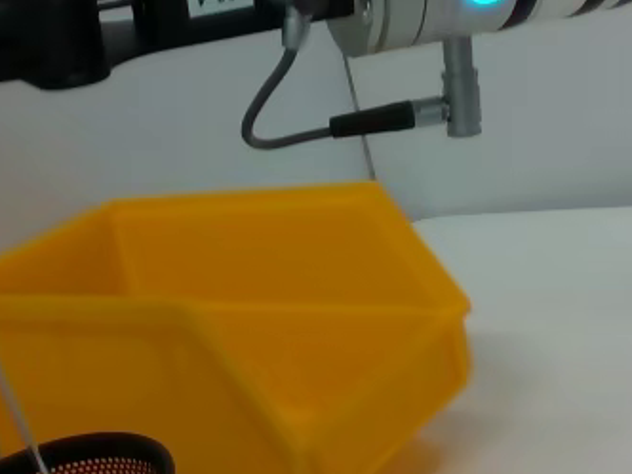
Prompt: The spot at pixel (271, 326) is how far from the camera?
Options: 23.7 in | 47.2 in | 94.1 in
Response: 23.7 in

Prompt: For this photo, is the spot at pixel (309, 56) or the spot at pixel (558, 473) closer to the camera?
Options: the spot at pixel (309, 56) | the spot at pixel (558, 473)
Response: the spot at pixel (558, 473)

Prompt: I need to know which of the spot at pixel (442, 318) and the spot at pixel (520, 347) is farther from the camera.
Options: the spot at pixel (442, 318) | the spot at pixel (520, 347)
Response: the spot at pixel (520, 347)

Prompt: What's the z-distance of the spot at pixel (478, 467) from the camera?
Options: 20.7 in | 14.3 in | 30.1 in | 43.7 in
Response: 20.7 in

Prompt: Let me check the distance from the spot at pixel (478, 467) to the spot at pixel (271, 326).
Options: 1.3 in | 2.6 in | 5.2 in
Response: 5.2 in

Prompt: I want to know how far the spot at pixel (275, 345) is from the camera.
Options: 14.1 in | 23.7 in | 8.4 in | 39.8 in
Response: 23.7 in

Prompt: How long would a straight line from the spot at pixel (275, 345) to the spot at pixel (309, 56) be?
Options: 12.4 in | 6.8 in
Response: 12.4 in

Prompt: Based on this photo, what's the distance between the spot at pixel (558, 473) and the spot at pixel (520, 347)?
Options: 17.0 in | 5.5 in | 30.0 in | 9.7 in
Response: 5.5 in

